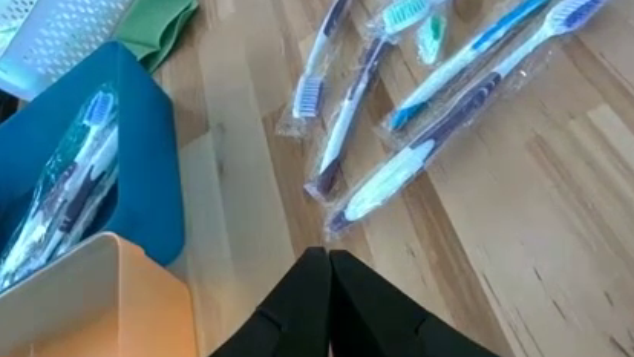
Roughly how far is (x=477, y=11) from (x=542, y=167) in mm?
114

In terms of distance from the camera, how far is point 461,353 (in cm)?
6.4

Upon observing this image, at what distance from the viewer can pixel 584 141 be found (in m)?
0.239

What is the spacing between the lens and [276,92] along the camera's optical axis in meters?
0.363

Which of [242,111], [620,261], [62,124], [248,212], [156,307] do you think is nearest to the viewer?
[620,261]

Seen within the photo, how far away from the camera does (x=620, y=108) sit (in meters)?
0.238

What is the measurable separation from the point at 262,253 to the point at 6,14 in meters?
0.487

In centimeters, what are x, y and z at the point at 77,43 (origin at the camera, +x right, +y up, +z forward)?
(-25.2, 14.2, 50.7)

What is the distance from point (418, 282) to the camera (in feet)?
0.805

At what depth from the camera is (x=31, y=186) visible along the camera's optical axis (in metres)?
0.475

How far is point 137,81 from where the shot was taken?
37.4cm

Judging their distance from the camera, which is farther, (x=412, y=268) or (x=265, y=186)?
(x=265, y=186)

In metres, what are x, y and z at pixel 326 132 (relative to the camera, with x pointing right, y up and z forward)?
(0.006, 0.029, 0.320)

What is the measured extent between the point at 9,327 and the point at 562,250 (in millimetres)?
342

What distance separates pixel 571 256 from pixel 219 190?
0.718 ft

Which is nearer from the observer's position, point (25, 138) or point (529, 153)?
point (529, 153)

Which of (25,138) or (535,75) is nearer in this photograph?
(535,75)

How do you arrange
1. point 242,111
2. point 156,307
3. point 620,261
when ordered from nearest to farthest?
point 620,261, point 156,307, point 242,111

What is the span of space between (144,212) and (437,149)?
18.0 centimetres

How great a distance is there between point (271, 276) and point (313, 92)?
125 millimetres

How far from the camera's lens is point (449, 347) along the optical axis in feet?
0.213

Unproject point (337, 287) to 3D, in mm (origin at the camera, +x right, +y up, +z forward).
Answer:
(3, -19, 87)

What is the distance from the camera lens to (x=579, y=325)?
0.205 meters
